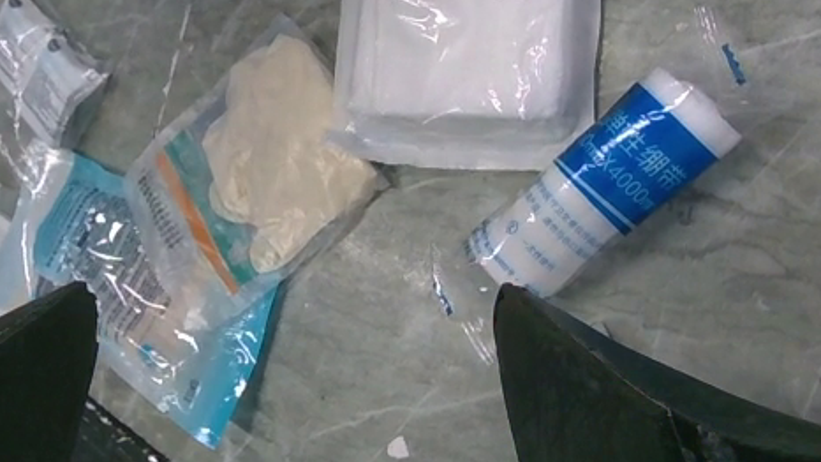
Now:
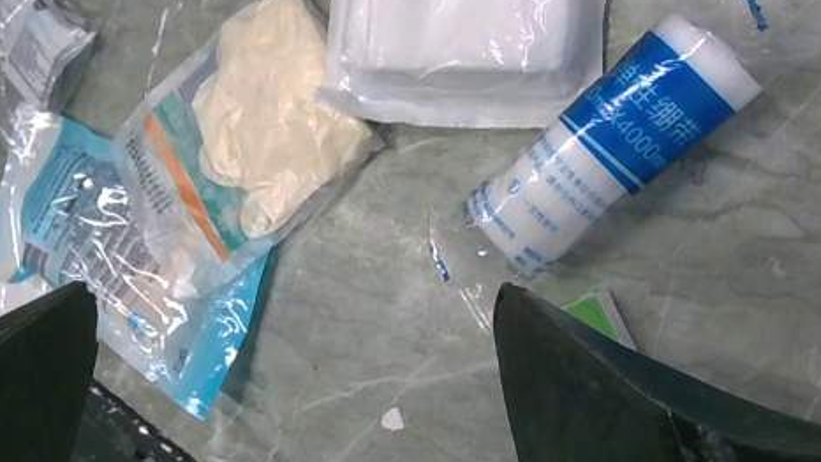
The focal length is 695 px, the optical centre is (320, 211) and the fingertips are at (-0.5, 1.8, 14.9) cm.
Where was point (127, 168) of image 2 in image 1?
[139, 204]
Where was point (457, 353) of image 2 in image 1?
[459, 383]
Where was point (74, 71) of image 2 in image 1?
[87, 110]
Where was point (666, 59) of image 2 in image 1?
[652, 110]
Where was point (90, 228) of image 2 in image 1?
[102, 262]
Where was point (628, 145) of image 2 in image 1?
[619, 189]
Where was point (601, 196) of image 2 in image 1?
[594, 237]
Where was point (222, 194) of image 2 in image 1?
[232, 230]
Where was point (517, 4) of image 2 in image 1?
[514, 56]
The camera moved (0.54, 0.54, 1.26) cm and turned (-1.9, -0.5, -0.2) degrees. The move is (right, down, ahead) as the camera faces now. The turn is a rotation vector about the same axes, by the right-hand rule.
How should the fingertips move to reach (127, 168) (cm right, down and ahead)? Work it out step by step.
Same point in image 1: (139, 204)
Lens distortion: small
With the camera's turn undone = (139, 204) rotated by (1.9, 0.5, 0.2) degrees = (145, 180)
Shift in x = 145 - 127 = 18 px
Pixels from centre = 145 - 320 = -175 px
Depth = (focal length * move right - pixels from centre * move ahead) / shift = (695 * 0.54 - (-175) * 1.26) / 18 = (375.3 - (-220.5)) / 18 = 595.8 / 18 = 33.1 cm
Right of the camera = (x - centre x) * depth / focal length = (127 - 320) * 33.1 / 695 = -9.2 cm
Down from the camera = (y - centre y) * depth / focal length = (168 - 211) * 33.1 / 695 = -2.0 cm
Offset = (right, down, depth) - fingertips = (-9.2, -2.0, 33.1) - (-0.5, 1.8, 14.9) = (-8.7, -3.8, 18.2) cm
Between the fingers? no
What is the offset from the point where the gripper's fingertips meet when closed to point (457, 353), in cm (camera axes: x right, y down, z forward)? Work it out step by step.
Same point in image 1: (459, 383)
Lens distortion: small
With the camera's turn undone = (459, 383) rotated by (1.9, 0.5, 0.2) degrees = (464, 360)
Shift in x = 464 - 457 = 7 px, too small to triangulate
Estimated depth: about 24.8 cm
Right of the camera = (x - centre x) * depth / focal length = (457 - 320) * 24.8 / 695 = 4.9 cm
Down from the camera = (y - centre y) * depth / focal length = (353 - 211) * 24.8 / 695 = 5.1 cm
Offset = (right, down, depth) - fingertips = (4.9, 5.1, 24.8) - (-0.5, 1.8, 14.9) = (5.4, 3.3, 9.9) cm
Between the fingers? no
